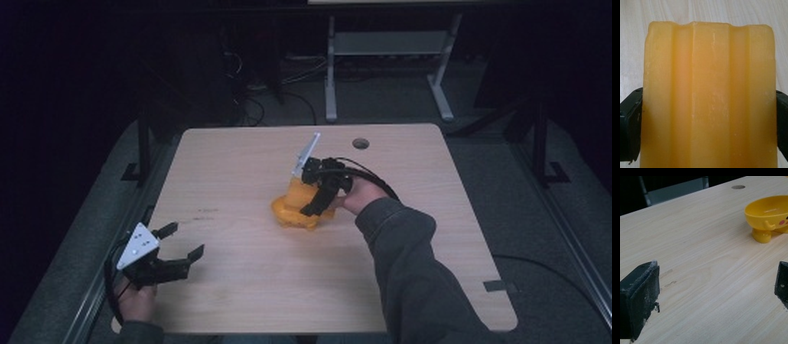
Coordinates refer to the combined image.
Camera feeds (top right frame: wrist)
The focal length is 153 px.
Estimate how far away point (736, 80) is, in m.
0.075
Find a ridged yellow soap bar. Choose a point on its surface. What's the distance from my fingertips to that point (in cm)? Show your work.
Where the fingertips would meet: pixel (702, 92), depth ≈ 11.2 cm
Ridged yellow soap bar: pixel (709, 94), depth ≈ 7.3 cm
Ahead = object depth - fingertip depth = 7.3 - 11.2 = -3.9 cm
Right of the fingertips ≈ 0.0 cm
Down from the fingertips ≈ -0.1 cm
Straight-line distance = sqrt(ahead^2 + right^2 + down^2) = sqrt((-3.9)^2 + 0.0^2 + (-0.1)^2) = 3.9 cm
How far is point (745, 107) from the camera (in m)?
0.075
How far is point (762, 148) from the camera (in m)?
0.074
